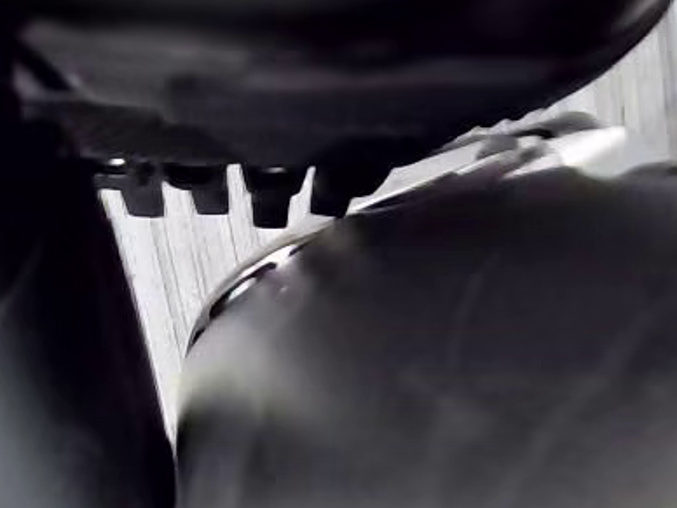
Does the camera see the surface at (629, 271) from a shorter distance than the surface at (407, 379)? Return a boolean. true
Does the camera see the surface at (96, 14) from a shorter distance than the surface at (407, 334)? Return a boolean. true
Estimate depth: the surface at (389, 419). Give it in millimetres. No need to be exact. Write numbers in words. sixty-six millimetres
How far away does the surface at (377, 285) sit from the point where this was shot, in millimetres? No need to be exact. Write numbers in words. eighty-one millimetres
